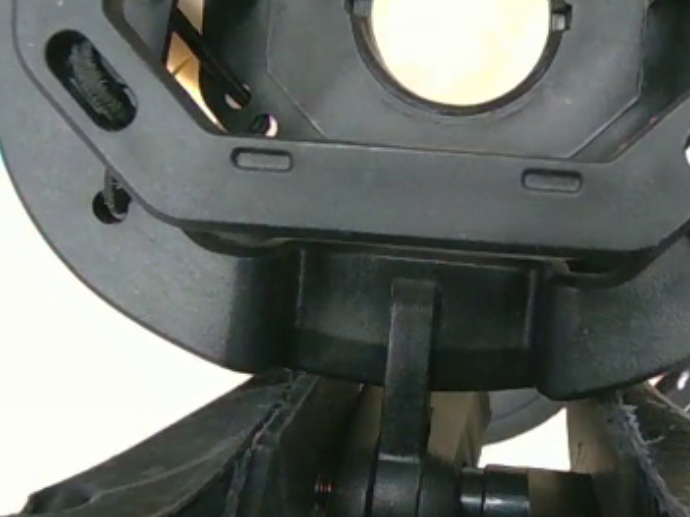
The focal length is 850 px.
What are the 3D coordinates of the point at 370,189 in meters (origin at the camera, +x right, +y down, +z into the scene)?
(0.003, -0.007, 0.085)

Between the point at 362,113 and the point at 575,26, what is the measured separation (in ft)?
0.106

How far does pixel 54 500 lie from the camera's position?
0.079 m

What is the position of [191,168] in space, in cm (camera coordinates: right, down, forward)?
(-1.5, -0.9, 8.9)

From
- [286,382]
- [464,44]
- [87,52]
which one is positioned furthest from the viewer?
[464,44]

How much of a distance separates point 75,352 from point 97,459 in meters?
0.040

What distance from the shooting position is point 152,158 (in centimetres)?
9.0

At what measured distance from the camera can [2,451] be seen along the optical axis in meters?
0.345

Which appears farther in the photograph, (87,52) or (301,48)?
(301,48)

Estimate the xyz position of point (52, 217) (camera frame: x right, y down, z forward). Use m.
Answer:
(-0.033, -0.005, 0.106)

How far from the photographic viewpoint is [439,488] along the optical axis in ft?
0.316

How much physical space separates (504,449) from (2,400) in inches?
11.47

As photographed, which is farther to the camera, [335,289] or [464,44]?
[464,44]

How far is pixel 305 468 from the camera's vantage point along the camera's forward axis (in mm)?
85

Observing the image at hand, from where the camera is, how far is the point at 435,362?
0.109m

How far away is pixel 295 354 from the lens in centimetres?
11.4

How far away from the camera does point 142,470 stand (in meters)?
0.085

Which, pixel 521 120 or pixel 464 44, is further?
pixel 464 44

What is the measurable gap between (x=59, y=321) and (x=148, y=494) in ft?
0.890

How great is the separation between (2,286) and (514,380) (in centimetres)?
26.8

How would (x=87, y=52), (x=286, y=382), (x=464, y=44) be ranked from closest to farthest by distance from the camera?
(x=87, y=52) < (x=286, y=382) < (x=464, y=44)

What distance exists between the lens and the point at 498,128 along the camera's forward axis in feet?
0.380

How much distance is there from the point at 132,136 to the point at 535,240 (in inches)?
1.65
